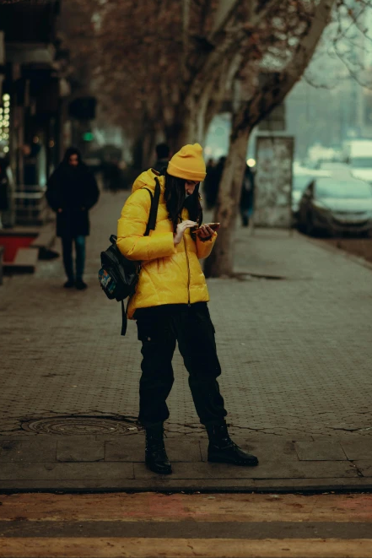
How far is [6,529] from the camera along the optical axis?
336 inches

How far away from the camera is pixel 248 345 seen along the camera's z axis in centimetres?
1631

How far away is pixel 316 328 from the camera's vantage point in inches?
707

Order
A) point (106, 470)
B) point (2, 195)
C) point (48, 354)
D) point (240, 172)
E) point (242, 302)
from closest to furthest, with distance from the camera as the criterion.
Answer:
point (106, 470), point (48, 354), point (242, 302), point (240, 172), point (2, 195)

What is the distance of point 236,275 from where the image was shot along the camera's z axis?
2651 centimetres

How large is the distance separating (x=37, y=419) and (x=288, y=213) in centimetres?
2953

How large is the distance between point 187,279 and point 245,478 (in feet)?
3.63

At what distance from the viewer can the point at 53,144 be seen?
67.2 metres

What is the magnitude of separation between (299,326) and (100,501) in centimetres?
911

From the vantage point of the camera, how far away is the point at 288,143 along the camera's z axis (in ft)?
131

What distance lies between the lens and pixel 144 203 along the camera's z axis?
32.2ft

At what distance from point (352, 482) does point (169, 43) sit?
46432 millimetres

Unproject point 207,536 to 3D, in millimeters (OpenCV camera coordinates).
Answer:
(99, 1164, 8392)

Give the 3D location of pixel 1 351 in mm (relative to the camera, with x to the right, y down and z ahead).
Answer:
(-1564, 614, 15682)

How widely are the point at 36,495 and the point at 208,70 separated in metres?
23.0

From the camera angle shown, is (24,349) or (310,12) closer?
(24,349)

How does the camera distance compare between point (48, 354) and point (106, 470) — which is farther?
point (48, 354)

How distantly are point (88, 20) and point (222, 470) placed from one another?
67.0 m

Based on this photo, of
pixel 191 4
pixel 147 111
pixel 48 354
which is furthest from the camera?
pixel 147 111

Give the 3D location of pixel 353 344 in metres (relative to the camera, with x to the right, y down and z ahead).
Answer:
(1.47, 0.58, 16.36)

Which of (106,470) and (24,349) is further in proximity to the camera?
(24,349)

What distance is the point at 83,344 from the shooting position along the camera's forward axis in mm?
16389

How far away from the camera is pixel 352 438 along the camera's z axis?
439 inches
